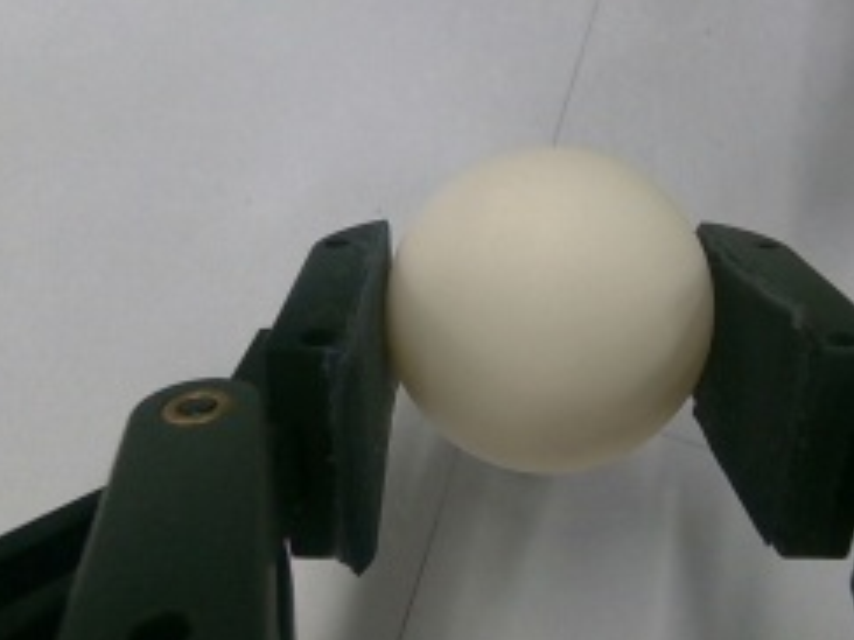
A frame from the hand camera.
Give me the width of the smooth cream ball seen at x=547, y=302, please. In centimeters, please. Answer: roughly 3.4 centimetres
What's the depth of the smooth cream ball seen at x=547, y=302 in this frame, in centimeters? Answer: roughly 7.1 centimetres
